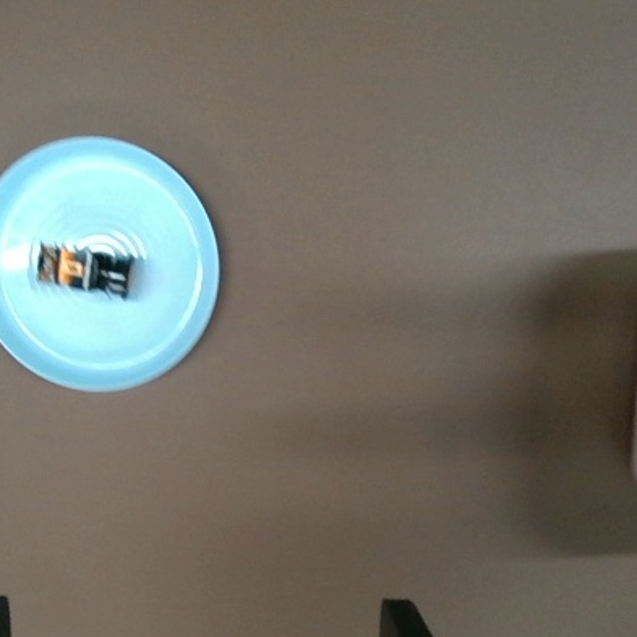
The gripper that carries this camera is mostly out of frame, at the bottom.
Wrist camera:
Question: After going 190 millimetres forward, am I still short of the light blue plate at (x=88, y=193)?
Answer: yes

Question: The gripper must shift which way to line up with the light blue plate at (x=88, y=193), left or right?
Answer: To line up with the light blue plate at (x=88, y=193), the gripper must shift left.

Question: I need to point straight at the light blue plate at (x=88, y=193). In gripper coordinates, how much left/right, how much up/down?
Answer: In gripper coordinates, pointing the fingers straight at the light blue plate at (x=88, y=193) calls for a shift of 101 millimetres left and 186 millimetres up.

